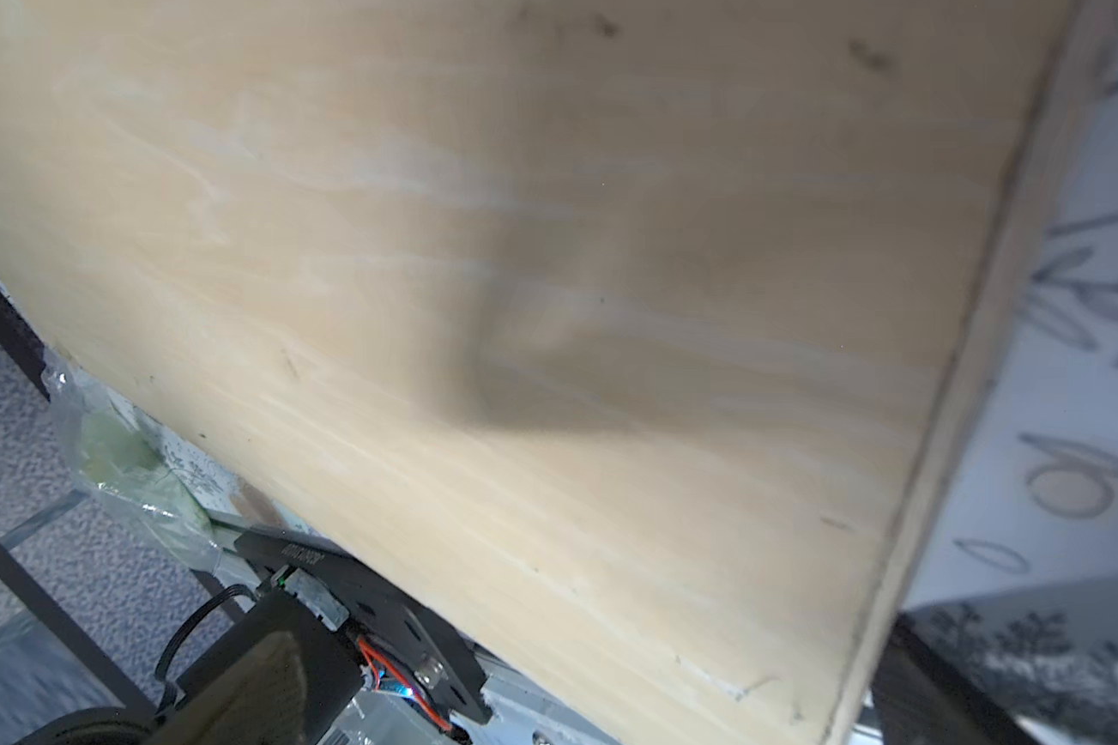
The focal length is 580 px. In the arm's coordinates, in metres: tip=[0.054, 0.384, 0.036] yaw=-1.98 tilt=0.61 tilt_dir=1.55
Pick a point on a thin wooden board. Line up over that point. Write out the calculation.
Thin wooden board: pixel (484, 150)
Spot straight below the gripper: (650, 551)
Gap right in the image ≈ -0.030 m
Gap up in the image ≈ 0.067 m
Image right, in the arm's axes = (cos(yaw), sin(yaw)) = (cos(-1.98), sin(-1.98)) = (-0.398, -0.917)
Image up, in the arm's axes = (-sin(yaw), cos(yaw)) = (0.917, -0.398)
Move = gap right · image right + gap up · image up = -0.030 · (-0.398, -0.917) + 0.067 · (0.917, -0.398) = (0.073, 0.001) m
Target = tip + move = (0.054, 0.384) + (0.073, 0.001) = (0.127, 0.385) m
Distance to move = √(0.073² + 0.001²) = 0.073 m
Lined up to begin with (within 0.02 m)? 0.073 ≥ 0.02, so no
